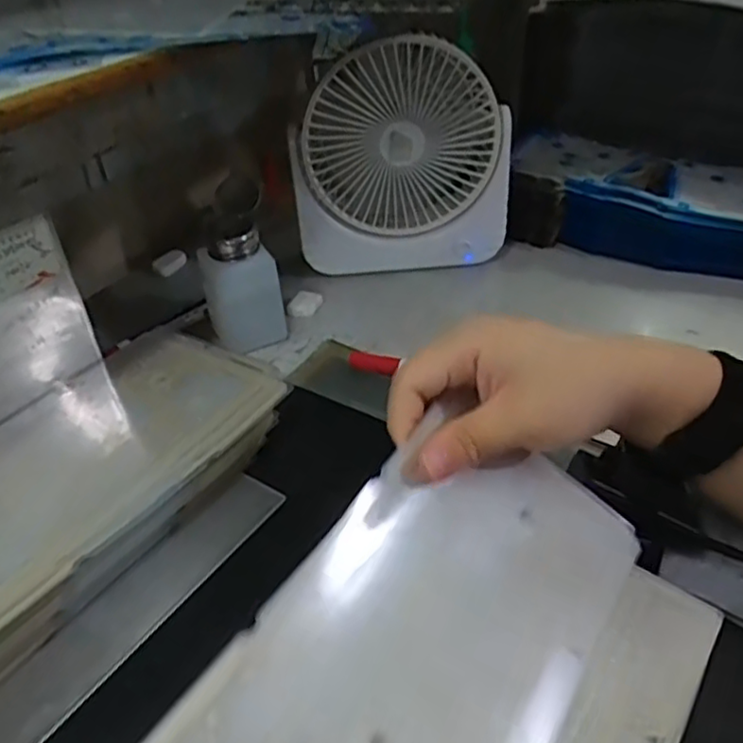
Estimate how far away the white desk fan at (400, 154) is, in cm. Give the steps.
Edge pixels: (400, 34), (400, 271)
Physical size ≈ 20.6 cm
Apparent size = 271 − 34 = 237 px
Focal length ≈ 660 px
Depth = focal length × physical size / apparent size = 660 × 20.6 / 237 = 57.4 cm
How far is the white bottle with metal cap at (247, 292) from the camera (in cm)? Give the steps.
Edge pixels: (198, 249), (284, 339)
Physical size ≈ 9.9 cm
Apparent size = √((284 − 198)² + (339 − 249)²) = 124 px
Depth = focal length × physical size / apparent size = 660 × 9.9 / 124 = 52.7 cm
